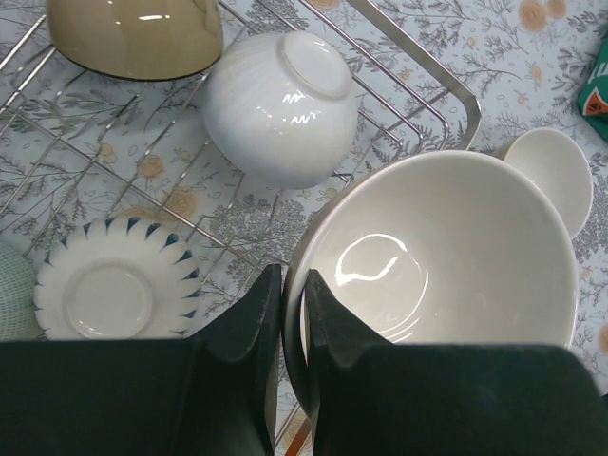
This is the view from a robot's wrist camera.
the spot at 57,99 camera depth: 29.8 cm.
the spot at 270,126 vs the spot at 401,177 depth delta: 9.6 cm.
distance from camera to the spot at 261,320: 9.1 cm.
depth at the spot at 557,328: 14.5 cm.
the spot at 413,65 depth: 38.7 cm.
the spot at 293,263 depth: 12.3 cm.
